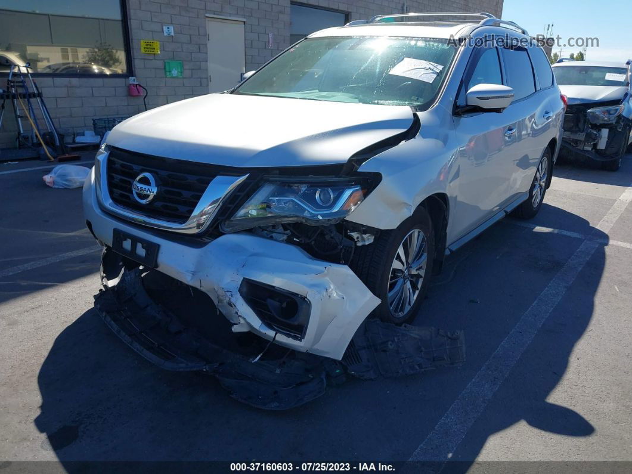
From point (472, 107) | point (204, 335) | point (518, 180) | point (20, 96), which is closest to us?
point (204, 335)

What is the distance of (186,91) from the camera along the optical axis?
37.9 feet

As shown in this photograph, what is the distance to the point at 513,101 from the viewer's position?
4.52 m

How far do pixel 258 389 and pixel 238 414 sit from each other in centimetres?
19

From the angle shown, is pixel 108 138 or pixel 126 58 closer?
pixel 108 138

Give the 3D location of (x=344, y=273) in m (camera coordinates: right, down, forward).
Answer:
(0.14, 0.18, 2.44)

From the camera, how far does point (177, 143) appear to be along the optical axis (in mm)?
2715

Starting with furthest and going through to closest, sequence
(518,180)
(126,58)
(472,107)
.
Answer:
(126,58) → (518,180) → (472,107)

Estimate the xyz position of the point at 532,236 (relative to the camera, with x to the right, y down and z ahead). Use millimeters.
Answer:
(2342, -6, 5567)

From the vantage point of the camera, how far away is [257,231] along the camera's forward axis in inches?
99.0

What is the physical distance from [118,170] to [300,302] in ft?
4.64

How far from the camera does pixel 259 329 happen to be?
2406 mm

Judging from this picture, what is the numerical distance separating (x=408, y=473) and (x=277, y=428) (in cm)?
65

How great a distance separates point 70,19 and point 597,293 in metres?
10.0

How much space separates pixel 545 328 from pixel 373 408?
63.3 inches

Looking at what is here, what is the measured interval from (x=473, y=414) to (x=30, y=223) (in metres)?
4.72

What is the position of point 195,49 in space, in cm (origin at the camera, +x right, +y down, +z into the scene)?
(-266, -416, 1139)

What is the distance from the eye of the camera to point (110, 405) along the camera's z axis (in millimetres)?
2586

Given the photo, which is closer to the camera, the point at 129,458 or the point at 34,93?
the point at 129,458

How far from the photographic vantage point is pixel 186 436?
241cm

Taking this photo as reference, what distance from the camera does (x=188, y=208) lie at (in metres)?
2.58

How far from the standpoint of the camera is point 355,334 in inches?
110

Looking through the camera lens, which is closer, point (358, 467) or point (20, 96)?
point (358, 467)
